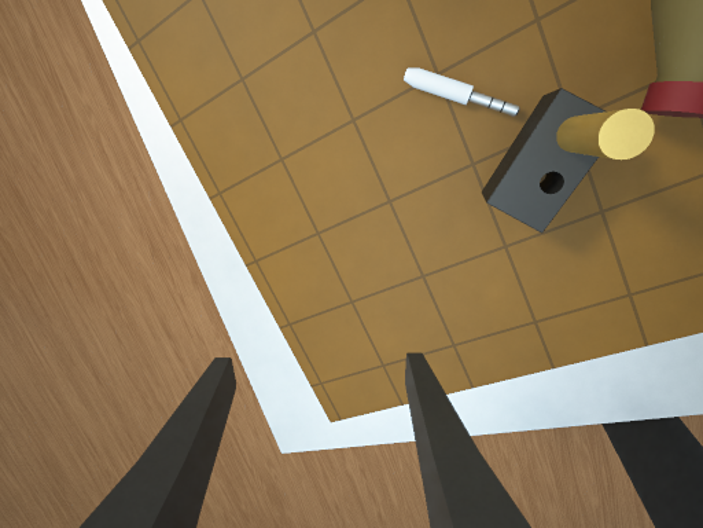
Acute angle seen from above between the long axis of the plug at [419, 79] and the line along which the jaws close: 19 deg
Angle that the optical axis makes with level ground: 67 deg
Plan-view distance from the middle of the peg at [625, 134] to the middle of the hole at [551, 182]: 2.5 cm
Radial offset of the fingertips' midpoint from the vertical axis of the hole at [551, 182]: 10.6 cm
